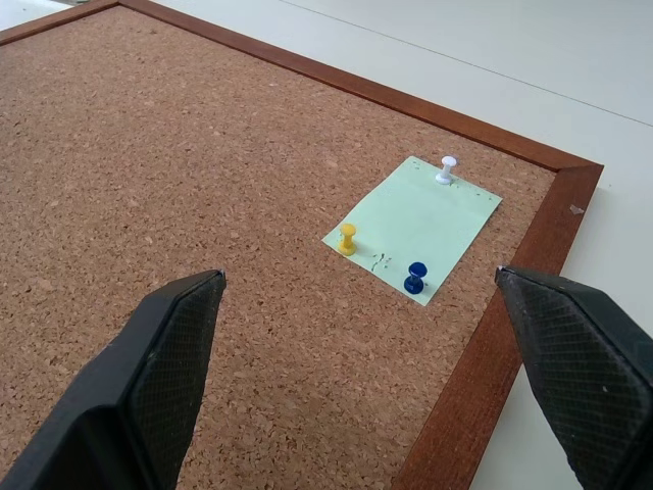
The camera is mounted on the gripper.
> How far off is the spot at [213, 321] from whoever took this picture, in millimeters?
It's about 96 mm away.
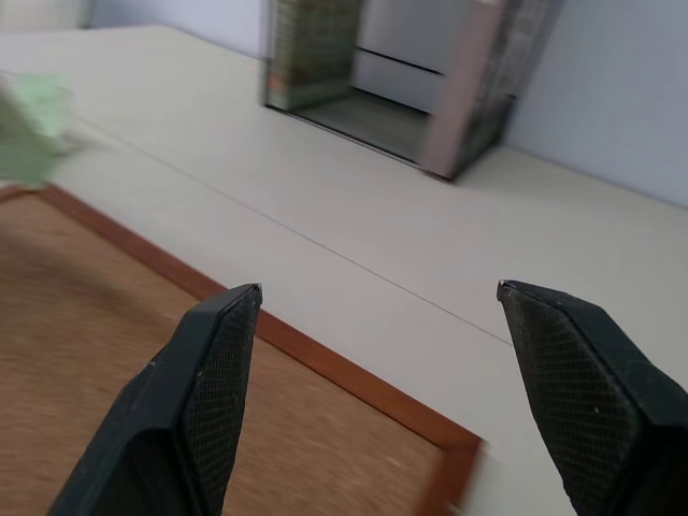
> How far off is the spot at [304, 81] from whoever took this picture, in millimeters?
It's about 581 mm away.
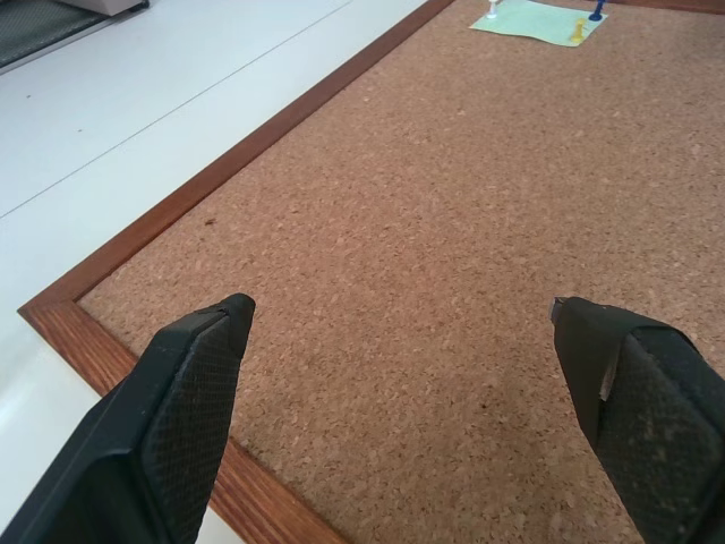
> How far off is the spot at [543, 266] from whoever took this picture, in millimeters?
It's about 169 mm away.
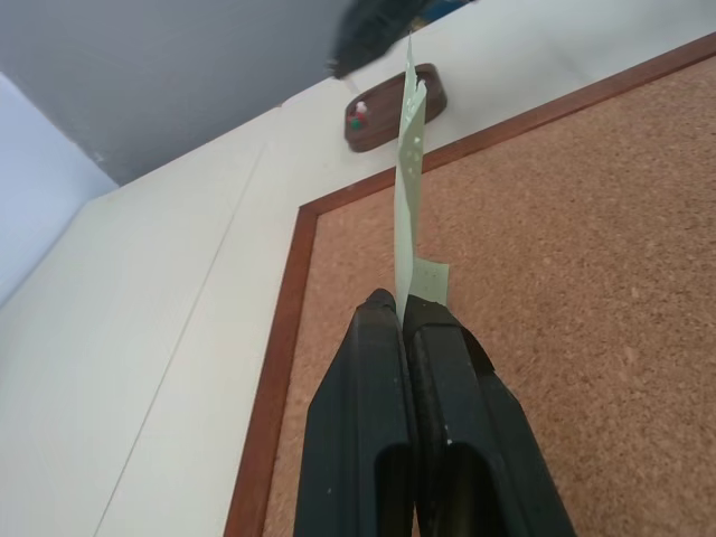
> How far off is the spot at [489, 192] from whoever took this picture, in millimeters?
It's about 231 mm away.
